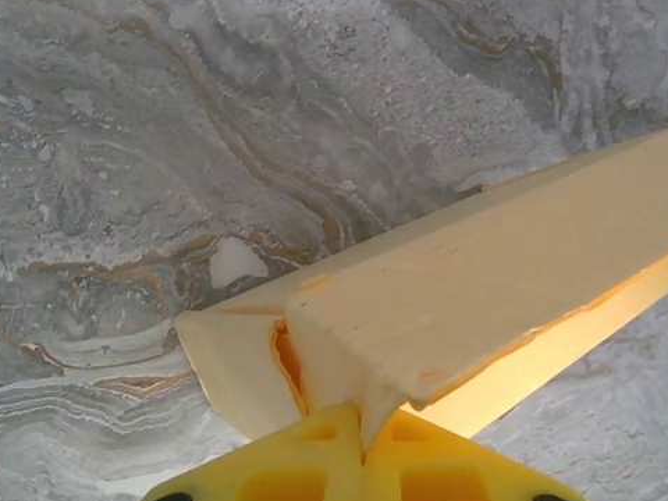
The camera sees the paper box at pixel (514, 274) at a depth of 105 millimeters.
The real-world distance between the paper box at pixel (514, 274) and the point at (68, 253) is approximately 142 millimeters.
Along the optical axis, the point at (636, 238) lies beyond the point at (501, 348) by 29 millimeters.
